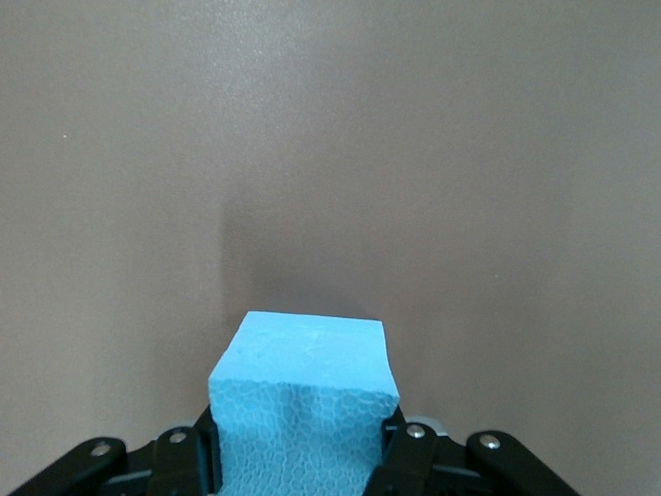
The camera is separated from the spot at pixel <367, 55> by six inches.
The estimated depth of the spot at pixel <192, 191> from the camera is seven inches.
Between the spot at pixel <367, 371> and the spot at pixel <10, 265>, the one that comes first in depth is the spot at pixel <367, 371>.
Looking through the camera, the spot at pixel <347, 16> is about six inches away.
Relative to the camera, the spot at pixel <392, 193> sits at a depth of seven inches.
